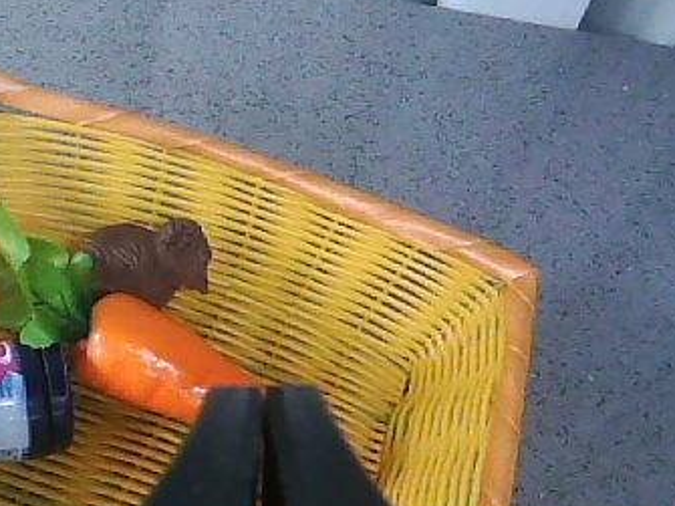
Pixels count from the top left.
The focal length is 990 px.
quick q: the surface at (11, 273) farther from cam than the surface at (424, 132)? no
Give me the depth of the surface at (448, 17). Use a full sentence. The estimated depth of the surface at (448, 17) from the camera is 65.6 centimetres.
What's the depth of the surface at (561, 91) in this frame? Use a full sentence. As far as I can tell, the surface at (561, 91) is 63.8 centimetres from the camera.
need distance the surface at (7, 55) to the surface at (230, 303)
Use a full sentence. Measured point to point, the surface at (7, 55) and the surface at (230, 303) are 20.5 centimetres apart.
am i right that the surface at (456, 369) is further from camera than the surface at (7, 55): no
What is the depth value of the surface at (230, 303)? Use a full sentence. In camera coordinates, the surface at (230, 303) has a depth of 47.2 centimetres.
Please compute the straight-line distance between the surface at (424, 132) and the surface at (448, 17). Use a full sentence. The surface at (448, 17) lies at a distance from the surface at (424, 132) of about 11.0 centimetres.
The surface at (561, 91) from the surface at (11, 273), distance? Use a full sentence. Measured point to point, the surface at (561, 91) and the surface at (11, 273) are 36.8 centimetres apart.
